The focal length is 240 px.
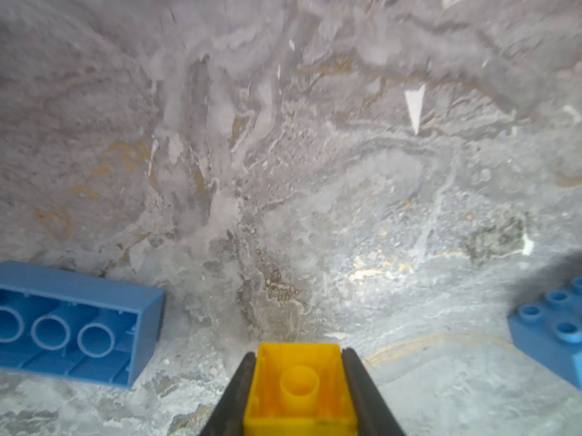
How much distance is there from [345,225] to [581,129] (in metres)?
0.13

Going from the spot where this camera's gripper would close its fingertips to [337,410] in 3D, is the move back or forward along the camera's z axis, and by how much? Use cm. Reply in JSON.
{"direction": "back", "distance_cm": 2.1}

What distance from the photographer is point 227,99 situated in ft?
0.36

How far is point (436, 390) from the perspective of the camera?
0.436 feet

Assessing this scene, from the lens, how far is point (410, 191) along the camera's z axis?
0.12m

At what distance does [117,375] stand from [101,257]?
0.05 meters

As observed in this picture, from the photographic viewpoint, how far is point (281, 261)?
11.9 centimetres

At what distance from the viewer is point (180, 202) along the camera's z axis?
0.370ft

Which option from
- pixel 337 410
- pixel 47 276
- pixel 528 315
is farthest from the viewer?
pixel 528 315

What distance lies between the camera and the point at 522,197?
0.12m

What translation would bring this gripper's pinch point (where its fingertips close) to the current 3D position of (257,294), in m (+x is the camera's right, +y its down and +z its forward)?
(-0.018, -0.018, 0.027)

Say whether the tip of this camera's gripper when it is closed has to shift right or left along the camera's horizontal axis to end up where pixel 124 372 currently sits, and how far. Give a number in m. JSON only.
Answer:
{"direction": "left", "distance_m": 0.070}

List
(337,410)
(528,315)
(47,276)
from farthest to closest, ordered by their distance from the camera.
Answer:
(528,315)
(47,276)
(337,410)

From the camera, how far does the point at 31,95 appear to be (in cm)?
10.4

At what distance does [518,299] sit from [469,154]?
0.267 feet

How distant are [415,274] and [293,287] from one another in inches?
2.51

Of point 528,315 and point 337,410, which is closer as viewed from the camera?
point 337,410

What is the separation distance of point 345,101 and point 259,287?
0.299 feet

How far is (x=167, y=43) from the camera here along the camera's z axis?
10.5cm

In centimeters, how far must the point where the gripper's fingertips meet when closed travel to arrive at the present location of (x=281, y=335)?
3.1

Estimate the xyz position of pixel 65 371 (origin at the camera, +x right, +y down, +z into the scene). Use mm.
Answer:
(-86, 55, 95)

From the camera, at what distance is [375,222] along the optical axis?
0.12 m

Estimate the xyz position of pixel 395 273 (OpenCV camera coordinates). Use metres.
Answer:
(0.054, 0.027, 0.123)

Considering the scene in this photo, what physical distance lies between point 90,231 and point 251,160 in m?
0.08

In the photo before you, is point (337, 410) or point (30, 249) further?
point (30, 249)

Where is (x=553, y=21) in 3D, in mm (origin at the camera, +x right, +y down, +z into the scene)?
(123, -86, 113)

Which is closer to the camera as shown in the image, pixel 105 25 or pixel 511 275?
pixel 105 25
